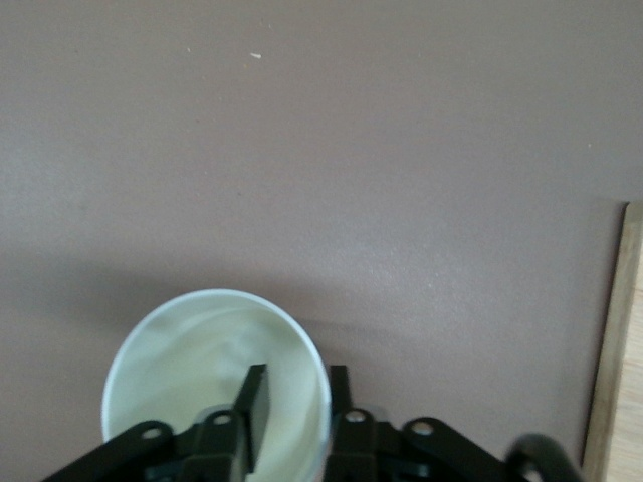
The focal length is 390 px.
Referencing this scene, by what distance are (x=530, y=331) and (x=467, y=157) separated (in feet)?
0.328

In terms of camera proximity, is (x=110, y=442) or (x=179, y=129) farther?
(x=179, y=129)

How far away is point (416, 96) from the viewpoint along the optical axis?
0.716 feet

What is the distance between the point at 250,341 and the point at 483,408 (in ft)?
0.409

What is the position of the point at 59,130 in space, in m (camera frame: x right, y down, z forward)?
(-0.146, -0.062, 0.213)

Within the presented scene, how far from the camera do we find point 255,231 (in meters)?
0.208

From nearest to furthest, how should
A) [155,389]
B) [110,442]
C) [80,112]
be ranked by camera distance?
1. [110,442]
2. [155,389]
3. [80,112]

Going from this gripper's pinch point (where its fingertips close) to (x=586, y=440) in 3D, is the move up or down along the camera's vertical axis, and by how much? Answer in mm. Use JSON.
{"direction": "down", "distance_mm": 43}

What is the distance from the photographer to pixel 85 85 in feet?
0.707

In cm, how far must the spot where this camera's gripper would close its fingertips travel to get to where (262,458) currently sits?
4.0

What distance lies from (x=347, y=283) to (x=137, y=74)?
16.6 cm

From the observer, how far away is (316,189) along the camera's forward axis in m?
0.211

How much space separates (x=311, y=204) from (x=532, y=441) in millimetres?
161

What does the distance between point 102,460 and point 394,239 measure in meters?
0.156

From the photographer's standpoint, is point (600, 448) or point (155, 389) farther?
point (600, 448)

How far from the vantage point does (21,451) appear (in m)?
0.193

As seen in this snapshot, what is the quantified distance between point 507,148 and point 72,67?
0.248 meters

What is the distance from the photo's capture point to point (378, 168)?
0.700ft

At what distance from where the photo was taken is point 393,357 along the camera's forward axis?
0.202 meters

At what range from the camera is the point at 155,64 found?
21.8cm

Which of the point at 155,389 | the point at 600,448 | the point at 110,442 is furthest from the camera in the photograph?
the point at 600,448

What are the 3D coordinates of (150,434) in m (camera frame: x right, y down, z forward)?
(-0.048, 0.053, 0.107)

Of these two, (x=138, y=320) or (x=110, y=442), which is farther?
(x=138, y=320)

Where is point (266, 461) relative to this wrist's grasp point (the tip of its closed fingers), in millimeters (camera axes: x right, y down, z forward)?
(-14, 36, 6)

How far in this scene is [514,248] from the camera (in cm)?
21.0

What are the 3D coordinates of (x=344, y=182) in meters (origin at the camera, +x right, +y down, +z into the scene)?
(0.011, -0.033, 0.212)

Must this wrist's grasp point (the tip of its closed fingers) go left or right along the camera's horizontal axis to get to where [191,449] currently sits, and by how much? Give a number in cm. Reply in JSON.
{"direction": "left", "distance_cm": 2.7}
